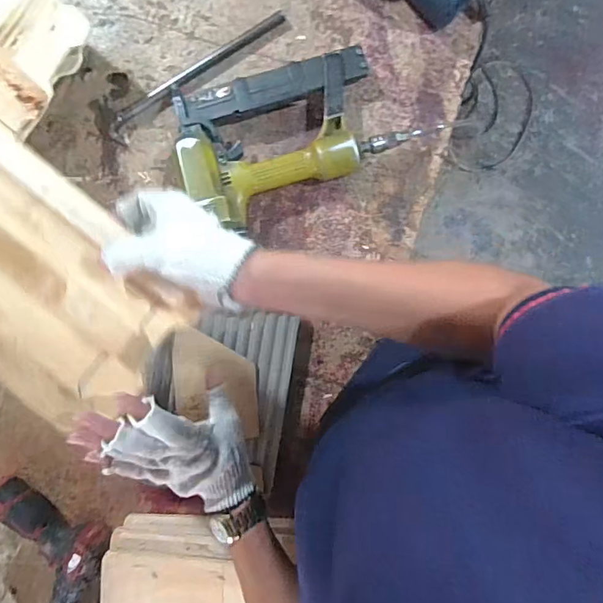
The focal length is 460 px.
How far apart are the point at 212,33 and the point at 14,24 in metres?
0.25

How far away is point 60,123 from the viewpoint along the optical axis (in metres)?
0.69

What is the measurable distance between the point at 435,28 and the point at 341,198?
26.3 centimetres

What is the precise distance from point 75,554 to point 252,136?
2.161 feet

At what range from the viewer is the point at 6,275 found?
0.42 m

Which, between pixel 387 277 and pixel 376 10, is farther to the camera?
pixel 376 10

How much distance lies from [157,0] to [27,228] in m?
0.44

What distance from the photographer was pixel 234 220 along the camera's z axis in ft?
2.09

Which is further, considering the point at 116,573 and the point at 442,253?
the point at 442,253

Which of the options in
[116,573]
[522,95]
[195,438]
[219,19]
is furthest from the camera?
[522,95]

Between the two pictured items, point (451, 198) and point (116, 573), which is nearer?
point (116, 573)

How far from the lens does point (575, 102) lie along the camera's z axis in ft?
4.32

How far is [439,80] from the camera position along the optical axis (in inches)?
25.77

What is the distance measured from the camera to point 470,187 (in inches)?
53.27

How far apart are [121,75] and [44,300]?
41.9cm

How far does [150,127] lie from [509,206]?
3.475ft

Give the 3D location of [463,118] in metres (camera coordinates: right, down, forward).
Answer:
(0.464, -0.523, 1.334)

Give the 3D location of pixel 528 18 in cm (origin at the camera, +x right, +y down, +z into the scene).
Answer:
(64.2, -80.0, 132.3)

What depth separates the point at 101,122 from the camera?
0.68 meters

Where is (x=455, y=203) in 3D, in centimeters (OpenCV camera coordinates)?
(45.3, -28.7, 136.2)

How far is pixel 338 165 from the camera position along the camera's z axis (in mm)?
622

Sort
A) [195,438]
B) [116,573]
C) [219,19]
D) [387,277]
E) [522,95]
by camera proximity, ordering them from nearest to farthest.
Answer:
[387,277] < [195,438] < [116,573] < [219,19] < [522,95]

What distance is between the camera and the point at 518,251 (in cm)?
137.4
